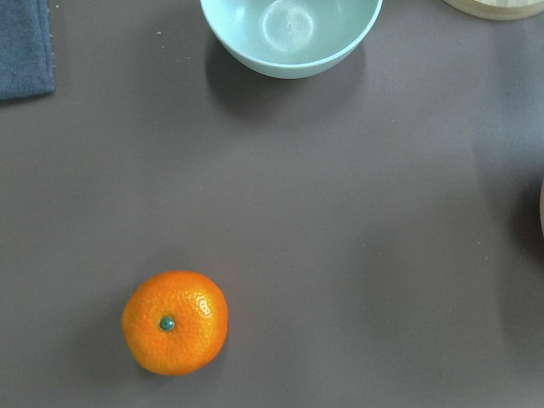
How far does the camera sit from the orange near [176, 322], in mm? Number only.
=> 259
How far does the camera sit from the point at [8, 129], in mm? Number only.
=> 341
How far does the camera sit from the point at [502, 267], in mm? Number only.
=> 309
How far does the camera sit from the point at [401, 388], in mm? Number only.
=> 299
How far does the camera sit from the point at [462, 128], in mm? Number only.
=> 327
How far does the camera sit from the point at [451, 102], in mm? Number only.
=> 331
